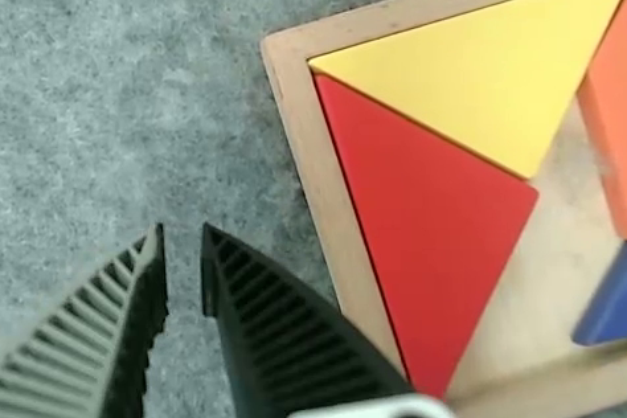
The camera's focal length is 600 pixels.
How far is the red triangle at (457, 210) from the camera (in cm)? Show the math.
Real size: about 4.7 cm
Edge pixels: (366, 239), (531, 187)
Size in the image = sqrt((531 - 366)^2 + (239 - 187)^2) = 173 px
Depth = focal length * real size / size in the image = 600 * 4.7 / 173 = 16.3 cm
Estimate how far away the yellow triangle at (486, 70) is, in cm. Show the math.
Real size: about 4.7 cm
Edge pixels: (469, 12), (516, 172)
Size in the image = sqrt((516 - 469)^2 + (172 - 12)^2) = 167 px
Depth = focal length * real size / size in the image = 600 * 4.7 / 167 = 16.9 cm
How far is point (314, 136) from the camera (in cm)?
16.4
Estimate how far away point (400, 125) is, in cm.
16.4
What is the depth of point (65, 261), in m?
0.16
